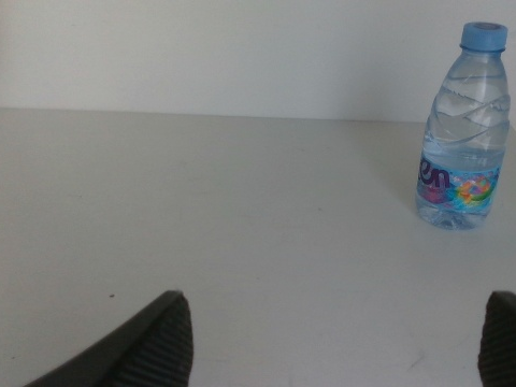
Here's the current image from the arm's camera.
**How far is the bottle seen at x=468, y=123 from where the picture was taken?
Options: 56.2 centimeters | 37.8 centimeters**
37.8 centimeters

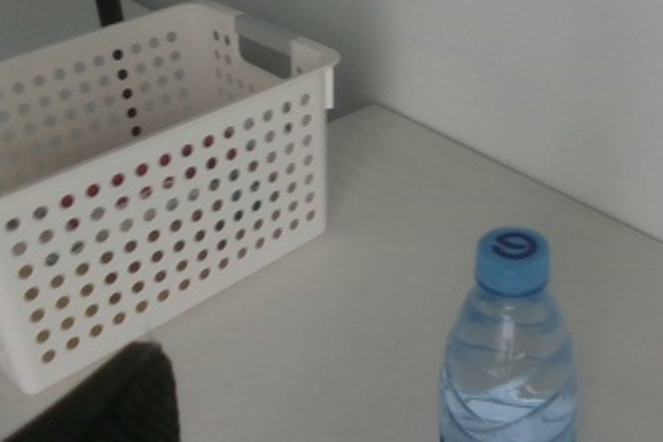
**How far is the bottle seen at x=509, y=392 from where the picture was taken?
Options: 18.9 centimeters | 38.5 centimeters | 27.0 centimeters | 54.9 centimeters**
38.5 centimeters

